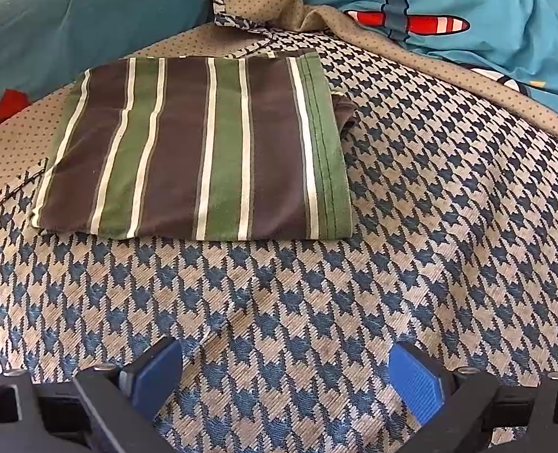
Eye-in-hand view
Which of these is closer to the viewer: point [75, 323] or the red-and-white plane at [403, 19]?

Going with point [75, 323].

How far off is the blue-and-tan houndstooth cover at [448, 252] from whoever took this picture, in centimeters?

It's about 26.9 cm away.

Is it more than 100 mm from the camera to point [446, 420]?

No.

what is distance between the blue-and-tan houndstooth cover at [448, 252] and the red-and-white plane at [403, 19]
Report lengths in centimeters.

approx 34.6 cm

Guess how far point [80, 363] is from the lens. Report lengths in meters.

It's 0.224 m away.

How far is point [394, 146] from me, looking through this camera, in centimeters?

I'd say 35.3 cm.

